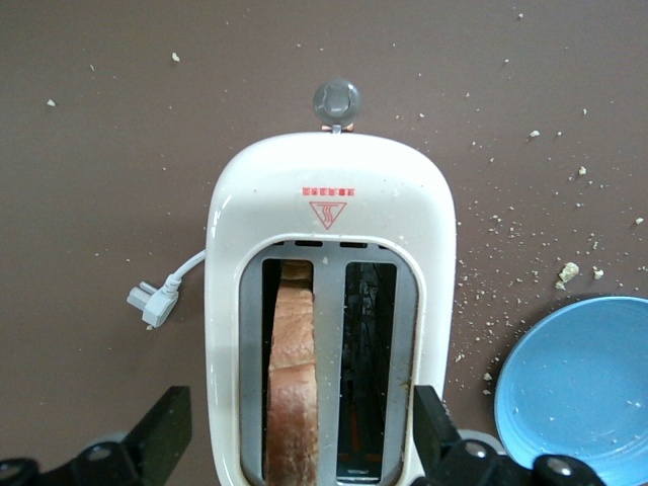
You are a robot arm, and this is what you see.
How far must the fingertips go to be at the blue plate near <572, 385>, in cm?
Something like 32.7 centimeters.
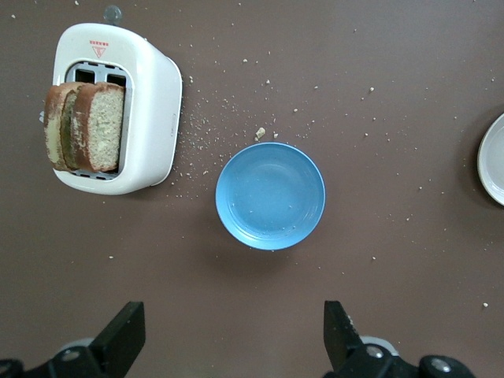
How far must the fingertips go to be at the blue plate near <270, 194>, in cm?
Something like 41.0 centimeters.
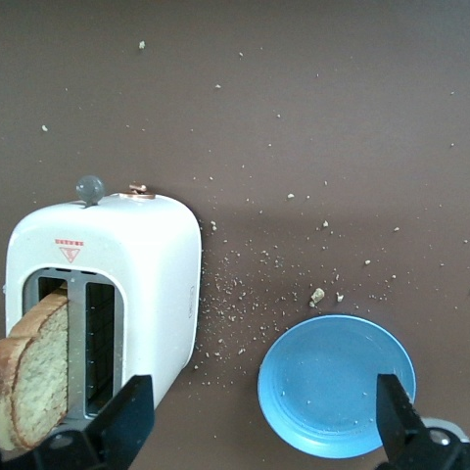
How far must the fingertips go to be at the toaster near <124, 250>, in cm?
Something like 19.7 centimeters.
